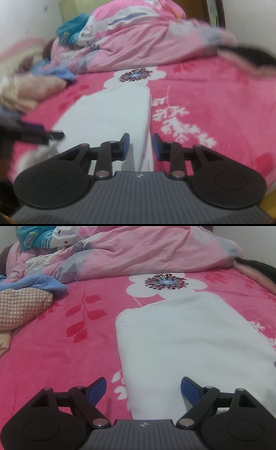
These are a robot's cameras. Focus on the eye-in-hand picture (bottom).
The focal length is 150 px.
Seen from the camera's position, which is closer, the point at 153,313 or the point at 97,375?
the point at 97,375

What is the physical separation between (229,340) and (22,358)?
407 mm

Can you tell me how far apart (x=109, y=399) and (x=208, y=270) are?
585 mm

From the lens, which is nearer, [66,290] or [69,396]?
[69,396]

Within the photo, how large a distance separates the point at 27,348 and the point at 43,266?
1.715 feet

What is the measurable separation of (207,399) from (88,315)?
1.062 ft

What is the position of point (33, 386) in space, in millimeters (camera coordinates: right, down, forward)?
(-187, 82, 200)

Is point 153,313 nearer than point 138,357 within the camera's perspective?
No

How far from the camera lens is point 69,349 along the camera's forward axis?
0.259 metres

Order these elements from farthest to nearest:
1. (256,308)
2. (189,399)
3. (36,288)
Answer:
1. (36,288)
2. (256,308)
3. (189,399)

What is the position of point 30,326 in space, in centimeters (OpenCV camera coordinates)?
(-32.6, -3.9, 35.2)

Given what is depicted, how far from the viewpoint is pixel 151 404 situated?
0.135 metres

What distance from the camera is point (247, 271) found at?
0.471 metres

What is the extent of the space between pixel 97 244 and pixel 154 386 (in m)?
0.637

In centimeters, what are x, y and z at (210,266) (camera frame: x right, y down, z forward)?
(28.6, -29.3, 48.9)

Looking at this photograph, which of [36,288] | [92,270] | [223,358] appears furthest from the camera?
[92,270]

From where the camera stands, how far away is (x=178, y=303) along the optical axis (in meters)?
0.264

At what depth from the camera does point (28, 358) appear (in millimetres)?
252

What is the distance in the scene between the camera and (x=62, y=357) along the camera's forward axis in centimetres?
24.5

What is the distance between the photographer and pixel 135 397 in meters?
0.148

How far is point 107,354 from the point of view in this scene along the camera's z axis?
240mm

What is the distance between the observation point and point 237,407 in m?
0.059

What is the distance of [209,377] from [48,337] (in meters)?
0.329
